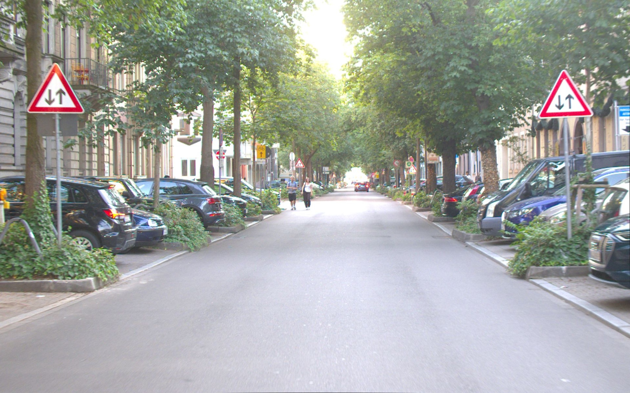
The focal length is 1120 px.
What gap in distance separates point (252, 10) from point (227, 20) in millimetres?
667

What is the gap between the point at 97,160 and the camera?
43334mm

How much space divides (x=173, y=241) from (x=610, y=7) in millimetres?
11771

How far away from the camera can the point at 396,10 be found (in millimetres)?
32681

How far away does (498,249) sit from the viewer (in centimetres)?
2508

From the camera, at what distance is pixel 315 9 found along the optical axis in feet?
127

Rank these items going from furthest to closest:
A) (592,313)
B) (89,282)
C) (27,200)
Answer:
(27,200) > (89,282) > (592,313)

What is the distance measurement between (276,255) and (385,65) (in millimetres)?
28204

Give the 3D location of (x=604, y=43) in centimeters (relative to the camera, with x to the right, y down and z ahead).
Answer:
(476, -243, 1835)

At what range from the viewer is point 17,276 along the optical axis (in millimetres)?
16497

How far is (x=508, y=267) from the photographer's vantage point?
20936mm

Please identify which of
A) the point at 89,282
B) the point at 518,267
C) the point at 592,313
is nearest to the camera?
the point at 592,313

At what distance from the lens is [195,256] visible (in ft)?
80.1

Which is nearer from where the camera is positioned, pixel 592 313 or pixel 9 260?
pixel 592 313

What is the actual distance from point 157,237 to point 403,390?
624 inches

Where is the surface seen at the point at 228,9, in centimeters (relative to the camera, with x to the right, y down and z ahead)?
(-195, -421, 2602)

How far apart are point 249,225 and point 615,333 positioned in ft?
84.1

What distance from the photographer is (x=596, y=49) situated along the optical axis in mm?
17638

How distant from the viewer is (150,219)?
77.6ft

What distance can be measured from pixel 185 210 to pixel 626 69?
43.1 ft

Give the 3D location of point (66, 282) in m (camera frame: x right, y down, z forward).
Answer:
(-3.53, 1.29, 16.08)

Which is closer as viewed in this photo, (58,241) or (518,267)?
(58,241)
